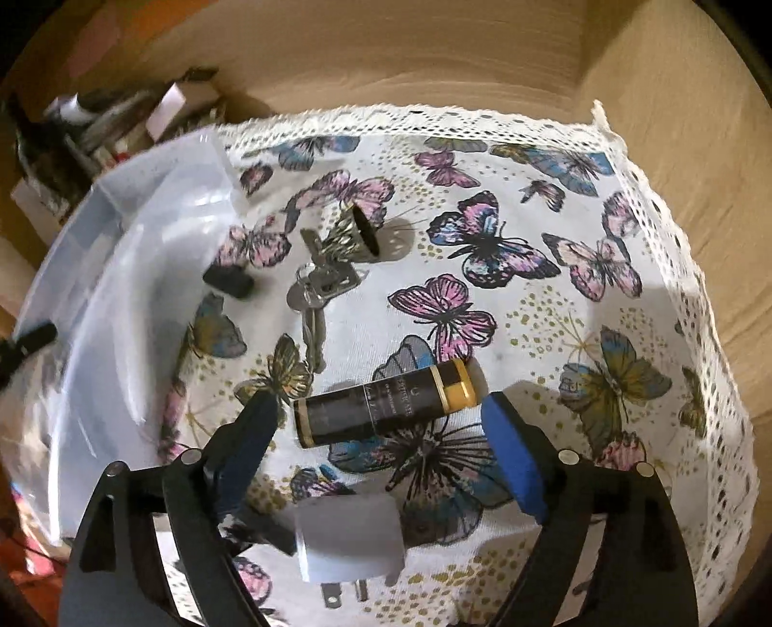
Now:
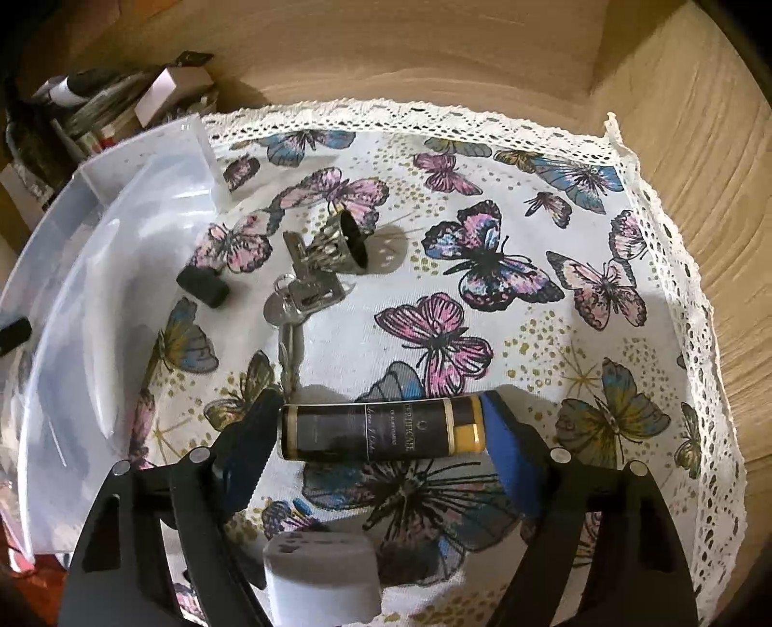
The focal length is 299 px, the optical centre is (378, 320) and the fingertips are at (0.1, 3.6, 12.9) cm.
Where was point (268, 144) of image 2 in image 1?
[278, 152]
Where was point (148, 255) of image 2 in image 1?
[173, 257]
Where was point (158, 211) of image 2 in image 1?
[178, 218]
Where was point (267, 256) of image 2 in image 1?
[287, 252]
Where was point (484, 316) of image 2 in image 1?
[486, 293]
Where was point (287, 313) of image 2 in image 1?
[308, 299]
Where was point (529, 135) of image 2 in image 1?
[521, 129]
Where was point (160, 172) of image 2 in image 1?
[177, 182]
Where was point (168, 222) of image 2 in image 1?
[190, 227]
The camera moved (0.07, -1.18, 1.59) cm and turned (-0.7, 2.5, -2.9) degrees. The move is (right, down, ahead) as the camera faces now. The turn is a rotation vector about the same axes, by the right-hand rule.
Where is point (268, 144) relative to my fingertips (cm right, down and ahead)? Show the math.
Same point in image 1: (278, 152)
Lens distortion: too large to triangulate
Estimated depth ≈ 20.9 cm
Right of the camera ≈ -9.4 cm
Down from the camera ≈ -14.9 cm
From the fingertips = (right, down, depth) - fingertips = (-9.4, -14.9, 20.9) - (0.1, 3.6, 12.9) = (-9.5, -18.5, 8.0) cm
Would the fingertips close on that exact spot? no
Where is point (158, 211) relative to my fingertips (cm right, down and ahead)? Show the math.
Same point in image 1: (178, 218)
Lens distortion: too large to triangulate
Estimated depth ≈ 19.4 cm
Right of the camera ≈ -19.1 cm
Down from the camera ≈ -9.4 cm
From the fingertips = (right, down, depth) - fingertips = (-19.1, -9.4, 19.4) - (0.1, 3.6, 12.9) = (-19.2, -13.0, 6.5) cm
Would the fingertips close on that exact spot? no
